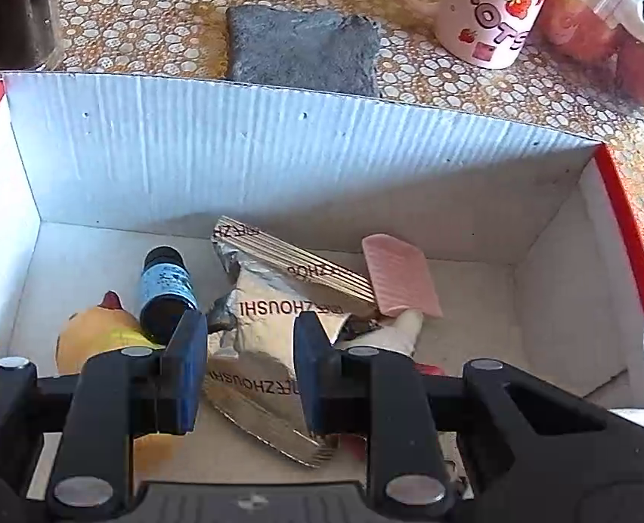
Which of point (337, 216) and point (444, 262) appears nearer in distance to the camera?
point (337, 216)

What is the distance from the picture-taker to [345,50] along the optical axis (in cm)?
39.8

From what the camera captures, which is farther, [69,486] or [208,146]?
[208,146]

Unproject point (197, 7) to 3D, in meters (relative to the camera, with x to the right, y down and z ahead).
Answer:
(-0.097, -0.203, 0.413)

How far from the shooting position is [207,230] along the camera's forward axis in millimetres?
293

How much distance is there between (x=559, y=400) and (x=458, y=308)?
228mm

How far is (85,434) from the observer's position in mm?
71

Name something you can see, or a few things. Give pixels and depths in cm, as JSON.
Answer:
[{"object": "small blue-labelled bottle", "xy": [167, 292], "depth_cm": 22.6}, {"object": "red-edged white cardboard box", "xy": [256, 140], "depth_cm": 23.9}, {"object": "grey cloth", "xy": [300, 51], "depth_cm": 38.7}, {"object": "pink mug", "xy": [490, 0], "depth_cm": 38.2}, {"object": "pink comb", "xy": [398, 280], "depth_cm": 28.5}, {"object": "yellow duck toy", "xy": [98, 336], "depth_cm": 21.8}]

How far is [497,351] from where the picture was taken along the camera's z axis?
298mm

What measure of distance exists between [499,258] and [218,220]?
0.161m

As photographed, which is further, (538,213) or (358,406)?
(538,213)

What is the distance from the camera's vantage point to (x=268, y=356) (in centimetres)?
23.1

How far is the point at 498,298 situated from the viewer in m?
0.315

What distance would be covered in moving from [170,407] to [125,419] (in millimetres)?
17

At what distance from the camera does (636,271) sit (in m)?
0.211

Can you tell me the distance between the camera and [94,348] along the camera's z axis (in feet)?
0.700

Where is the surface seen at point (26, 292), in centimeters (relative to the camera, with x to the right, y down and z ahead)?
(-15.0, 1.9, 26.2)

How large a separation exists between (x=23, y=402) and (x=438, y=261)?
0.870 feet
